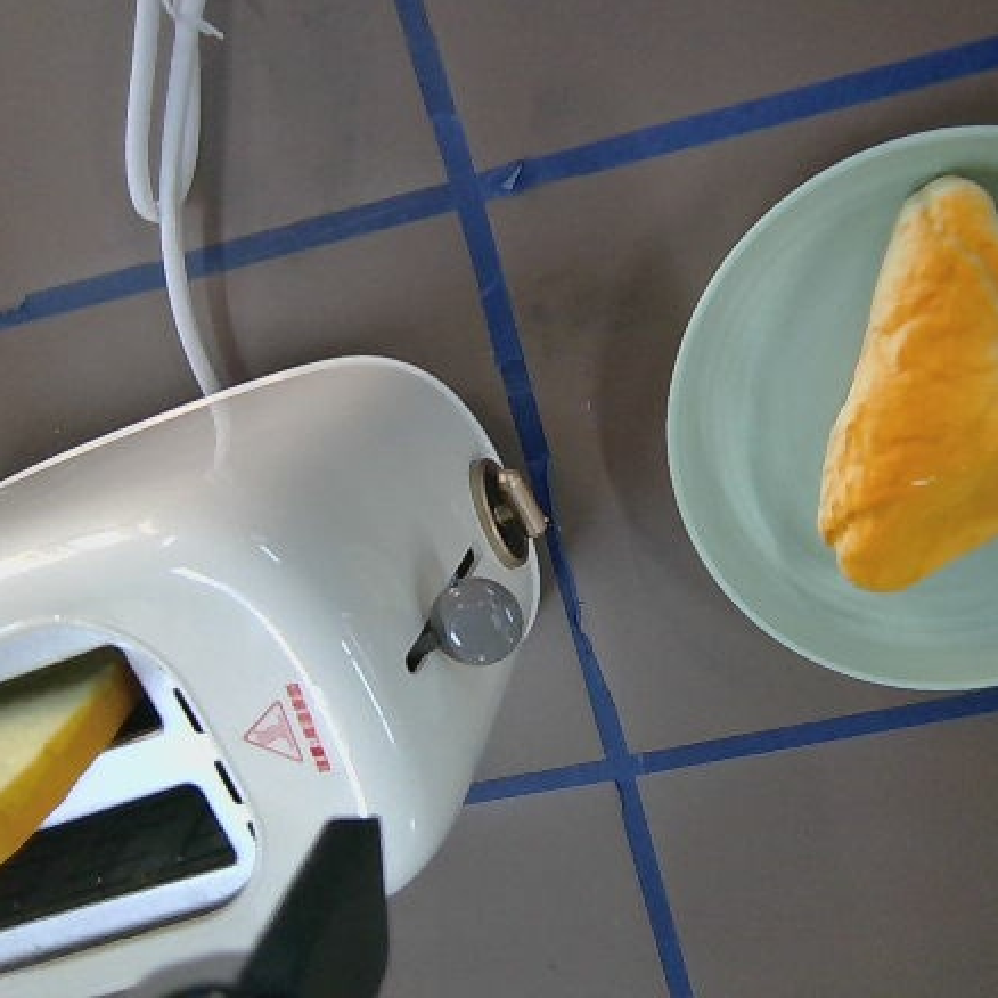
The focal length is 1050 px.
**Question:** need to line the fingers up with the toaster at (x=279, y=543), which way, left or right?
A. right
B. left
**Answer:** B

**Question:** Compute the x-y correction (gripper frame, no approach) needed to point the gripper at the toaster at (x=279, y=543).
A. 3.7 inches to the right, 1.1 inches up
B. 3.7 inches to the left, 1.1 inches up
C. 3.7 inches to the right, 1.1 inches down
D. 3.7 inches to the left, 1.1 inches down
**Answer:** B

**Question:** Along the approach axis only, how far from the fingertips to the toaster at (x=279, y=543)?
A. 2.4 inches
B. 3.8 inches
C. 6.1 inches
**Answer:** B

